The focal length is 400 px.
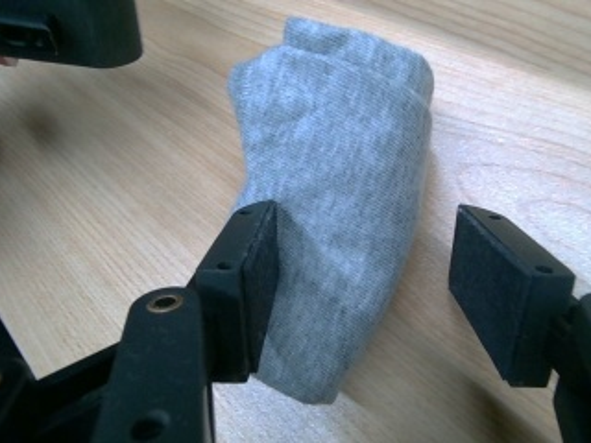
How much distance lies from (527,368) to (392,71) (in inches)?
2.49

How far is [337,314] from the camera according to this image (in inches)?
3.26

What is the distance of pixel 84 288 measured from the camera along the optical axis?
153mm

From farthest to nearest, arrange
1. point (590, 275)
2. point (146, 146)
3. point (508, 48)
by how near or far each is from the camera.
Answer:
point (146, 146)
point (508, 48)
point (590, 275)

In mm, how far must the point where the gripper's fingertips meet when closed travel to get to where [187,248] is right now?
65

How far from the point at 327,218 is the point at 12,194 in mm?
170

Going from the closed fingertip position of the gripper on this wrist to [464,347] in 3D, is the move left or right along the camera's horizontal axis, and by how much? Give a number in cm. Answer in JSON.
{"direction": "right", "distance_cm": 2.4}

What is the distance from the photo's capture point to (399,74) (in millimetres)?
84

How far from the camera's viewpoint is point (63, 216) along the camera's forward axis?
173mm

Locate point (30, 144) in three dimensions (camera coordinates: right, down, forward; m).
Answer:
(-0.124, -0.036, 0.200)

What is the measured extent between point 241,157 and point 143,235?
4.6 cm

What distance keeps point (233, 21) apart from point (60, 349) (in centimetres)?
15.0

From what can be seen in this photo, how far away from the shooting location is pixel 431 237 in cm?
11.3

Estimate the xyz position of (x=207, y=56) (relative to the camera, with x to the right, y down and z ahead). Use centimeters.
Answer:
(-3.8, -7.3, 18.0)

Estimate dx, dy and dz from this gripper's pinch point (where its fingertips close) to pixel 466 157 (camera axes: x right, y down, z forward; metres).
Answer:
(0.033, -0.026, 0.007)

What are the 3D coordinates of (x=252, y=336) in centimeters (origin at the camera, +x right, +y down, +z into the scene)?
(-0.7, 2.0, 7.1)

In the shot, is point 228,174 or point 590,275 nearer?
point 590,275

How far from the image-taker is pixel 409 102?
0.270ft

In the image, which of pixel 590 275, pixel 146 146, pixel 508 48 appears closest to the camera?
pixel 590 275

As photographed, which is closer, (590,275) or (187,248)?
(590,275)

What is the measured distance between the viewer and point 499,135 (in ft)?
0.382

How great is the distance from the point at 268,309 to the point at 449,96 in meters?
0.093

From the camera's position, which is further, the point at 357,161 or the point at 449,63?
the point at 449,63

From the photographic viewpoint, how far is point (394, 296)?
111 mm

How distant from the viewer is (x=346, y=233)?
8.2 centimetres

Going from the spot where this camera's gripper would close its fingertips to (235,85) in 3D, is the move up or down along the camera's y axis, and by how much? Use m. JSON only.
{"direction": "up", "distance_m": 0.038}

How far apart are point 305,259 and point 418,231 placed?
0.045 metres
